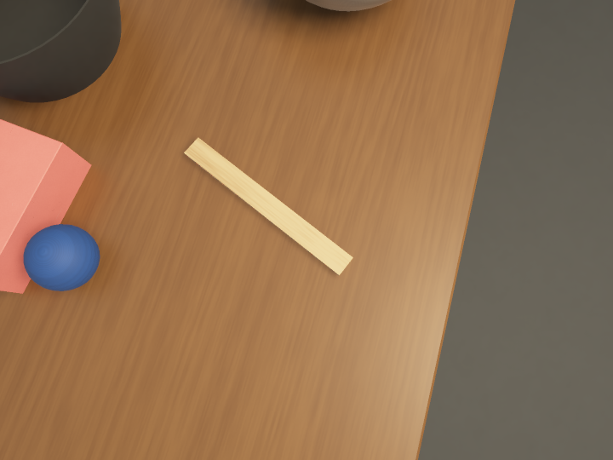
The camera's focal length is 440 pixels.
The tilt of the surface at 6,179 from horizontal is 0 deg.
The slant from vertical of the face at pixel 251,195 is 90 deg.
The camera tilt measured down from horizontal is 77 deg.
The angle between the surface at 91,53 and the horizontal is 76 deg.
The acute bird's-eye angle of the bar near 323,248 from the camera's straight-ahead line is 51 deg.
